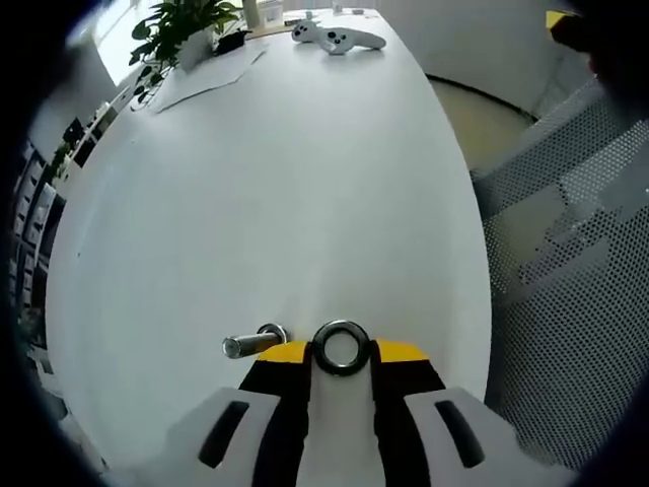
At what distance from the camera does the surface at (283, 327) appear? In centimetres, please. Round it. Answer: 13 cm.
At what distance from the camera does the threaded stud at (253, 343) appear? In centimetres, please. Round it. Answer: 8 cm.
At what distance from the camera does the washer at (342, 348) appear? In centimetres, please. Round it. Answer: 12 cm.
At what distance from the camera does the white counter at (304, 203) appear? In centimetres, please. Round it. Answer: 16 cm.
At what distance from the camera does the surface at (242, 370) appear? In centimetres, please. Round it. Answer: 12 cm.
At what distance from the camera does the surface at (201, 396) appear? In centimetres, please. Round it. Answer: 11 cm.
